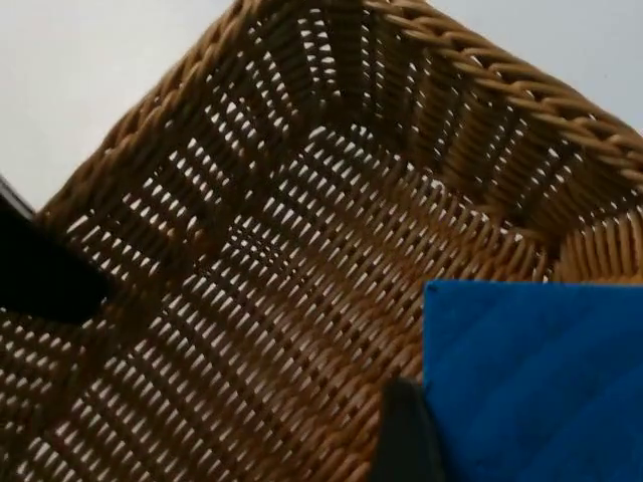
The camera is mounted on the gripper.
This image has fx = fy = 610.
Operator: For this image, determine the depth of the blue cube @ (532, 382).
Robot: 116 mm
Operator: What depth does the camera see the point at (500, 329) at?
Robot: 120 mm
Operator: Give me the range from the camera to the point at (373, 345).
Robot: 318 mm
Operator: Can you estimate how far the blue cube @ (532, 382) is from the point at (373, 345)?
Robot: 204 mm
